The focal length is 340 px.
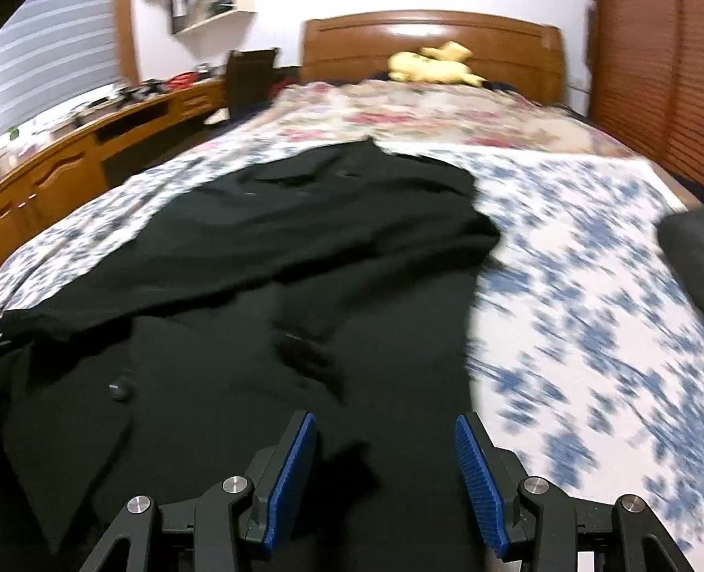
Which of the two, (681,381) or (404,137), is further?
(404,137)

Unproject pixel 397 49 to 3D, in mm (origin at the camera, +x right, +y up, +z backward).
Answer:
(213, 1308, -1600)

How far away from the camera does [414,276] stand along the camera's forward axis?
25.6cm

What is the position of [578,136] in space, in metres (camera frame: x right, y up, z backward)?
(0.523, 0.380, -0.661)

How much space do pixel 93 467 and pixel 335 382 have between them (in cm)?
15.1

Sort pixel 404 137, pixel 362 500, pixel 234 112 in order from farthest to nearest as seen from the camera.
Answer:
pixel 234 112, pixel 404 137, pixel 362 500

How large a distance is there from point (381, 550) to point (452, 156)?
60.5cm

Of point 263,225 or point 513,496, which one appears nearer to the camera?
point 513,496

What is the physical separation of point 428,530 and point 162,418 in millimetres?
144

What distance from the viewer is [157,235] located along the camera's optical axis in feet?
1.17

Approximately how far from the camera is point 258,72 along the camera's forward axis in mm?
1383

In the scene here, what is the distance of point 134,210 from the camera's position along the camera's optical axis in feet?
1.79

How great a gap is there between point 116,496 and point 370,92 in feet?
5.27

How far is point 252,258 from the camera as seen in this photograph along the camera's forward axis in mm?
279

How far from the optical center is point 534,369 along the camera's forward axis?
0.600 ft

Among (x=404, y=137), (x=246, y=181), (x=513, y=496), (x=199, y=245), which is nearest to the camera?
(x=513, y=496)

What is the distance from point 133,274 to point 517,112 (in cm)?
134.1

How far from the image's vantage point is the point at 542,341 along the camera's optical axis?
20.3cm

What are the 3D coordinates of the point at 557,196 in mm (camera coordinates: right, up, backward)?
(275, 131, -413)

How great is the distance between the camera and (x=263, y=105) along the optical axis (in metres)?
1.47

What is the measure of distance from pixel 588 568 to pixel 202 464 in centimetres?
18.0

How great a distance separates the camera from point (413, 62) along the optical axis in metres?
1.46
